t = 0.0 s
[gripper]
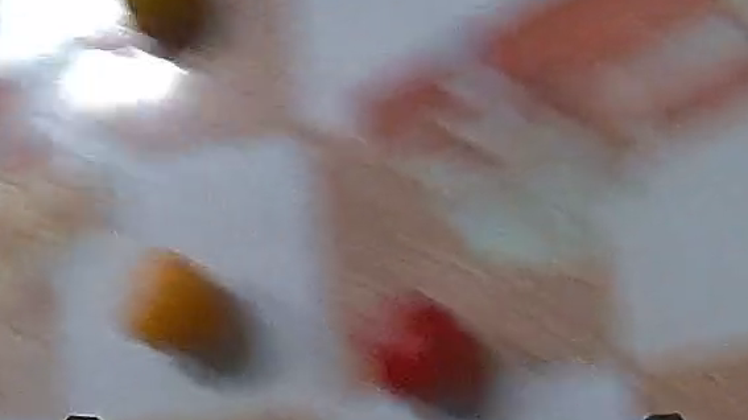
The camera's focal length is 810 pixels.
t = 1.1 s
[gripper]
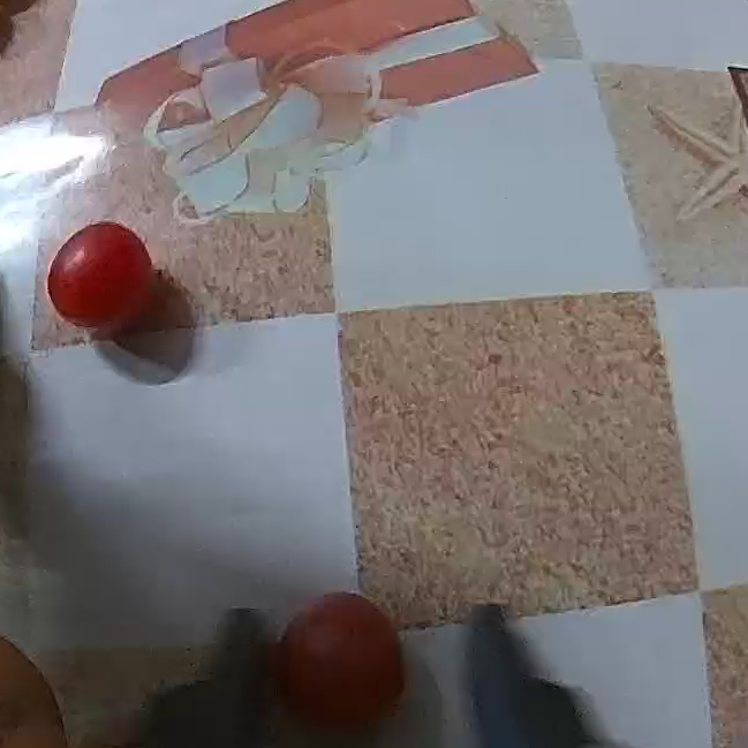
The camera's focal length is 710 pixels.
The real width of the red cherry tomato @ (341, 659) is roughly 22 mm.
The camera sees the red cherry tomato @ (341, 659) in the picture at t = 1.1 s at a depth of 110 mm.
